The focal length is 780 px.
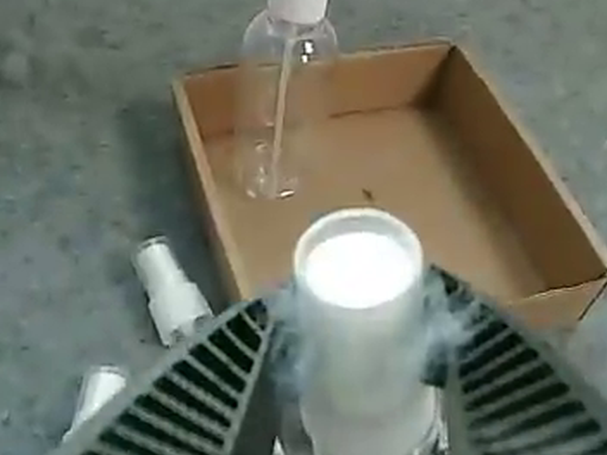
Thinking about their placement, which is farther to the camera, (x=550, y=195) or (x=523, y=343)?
(x=550, y=195)

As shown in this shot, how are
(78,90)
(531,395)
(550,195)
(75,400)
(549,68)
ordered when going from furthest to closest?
(549,68), (78,90), (550,195), (75,400), (531,395)

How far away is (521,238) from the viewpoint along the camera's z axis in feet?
1.544

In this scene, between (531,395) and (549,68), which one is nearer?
(531,395)

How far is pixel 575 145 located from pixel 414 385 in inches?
17.46

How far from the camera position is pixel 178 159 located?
0.478m

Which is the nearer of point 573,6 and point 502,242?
point 502,242

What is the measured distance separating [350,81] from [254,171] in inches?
3.74

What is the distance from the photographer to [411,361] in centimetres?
11.8

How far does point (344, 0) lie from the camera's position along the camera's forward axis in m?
0.587

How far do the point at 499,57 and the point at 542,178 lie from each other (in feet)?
0.515

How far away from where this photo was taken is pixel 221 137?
1.625 ft

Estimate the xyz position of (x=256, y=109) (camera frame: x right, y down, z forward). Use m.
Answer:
(-0.026, -0.066, 0.430)

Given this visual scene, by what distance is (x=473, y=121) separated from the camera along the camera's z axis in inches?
19.62

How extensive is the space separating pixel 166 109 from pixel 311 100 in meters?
0.118

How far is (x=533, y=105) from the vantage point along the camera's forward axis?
54.3 centimetres

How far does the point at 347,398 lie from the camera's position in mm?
123

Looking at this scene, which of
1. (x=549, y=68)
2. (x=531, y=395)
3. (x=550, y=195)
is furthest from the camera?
(x=549, y=68)

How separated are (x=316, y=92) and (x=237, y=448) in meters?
0.339

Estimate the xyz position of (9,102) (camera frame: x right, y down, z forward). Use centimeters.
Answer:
(-18.3, -7.8, 49.2)

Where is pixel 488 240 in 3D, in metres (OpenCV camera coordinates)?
(0.113, 0.008, 0.470)

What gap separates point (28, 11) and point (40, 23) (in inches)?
0.58

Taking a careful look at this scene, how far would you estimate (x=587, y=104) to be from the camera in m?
0.550
